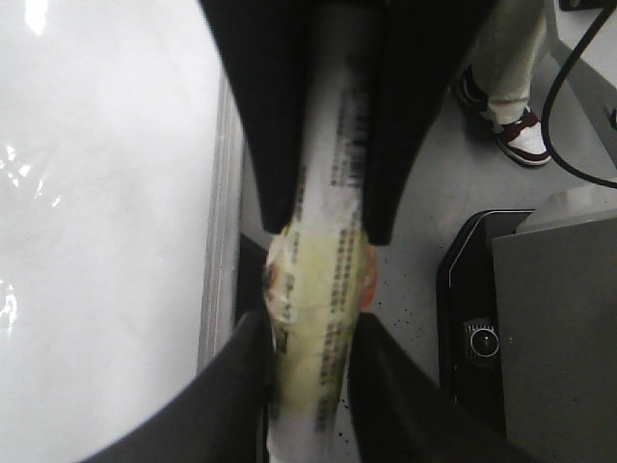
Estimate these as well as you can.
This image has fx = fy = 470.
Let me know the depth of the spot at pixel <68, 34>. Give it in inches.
I'd estimate 9.7 inches.
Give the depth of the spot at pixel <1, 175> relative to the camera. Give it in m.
The camera is 0.216 meters from the spot at pixel <1, 175>.
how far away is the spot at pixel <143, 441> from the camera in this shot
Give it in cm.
Looks like 6.5 centimeters.
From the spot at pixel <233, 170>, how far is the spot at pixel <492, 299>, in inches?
Around 29.4 inches, point to point.
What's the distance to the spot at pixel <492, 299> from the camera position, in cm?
The depth is 90.3 centimeters.
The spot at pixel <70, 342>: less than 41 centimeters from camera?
yes
